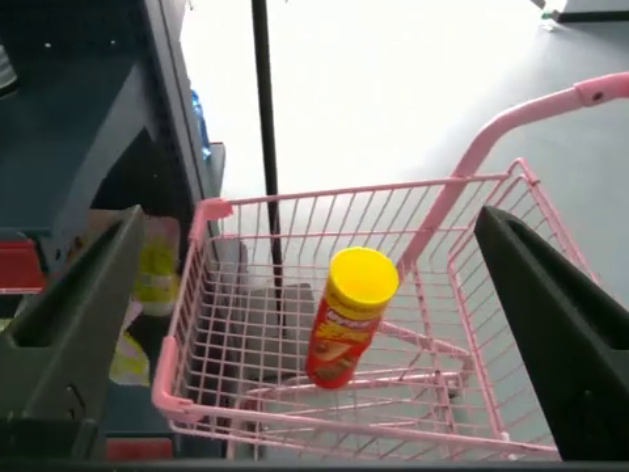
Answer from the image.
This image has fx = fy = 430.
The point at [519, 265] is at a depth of 10.5 cm.
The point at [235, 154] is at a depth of 180.3 cm.
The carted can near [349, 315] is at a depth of 41.5 cm.
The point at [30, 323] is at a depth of 7.9 cm.
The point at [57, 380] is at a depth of 7.0 cm.
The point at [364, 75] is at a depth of 220.7 cm.
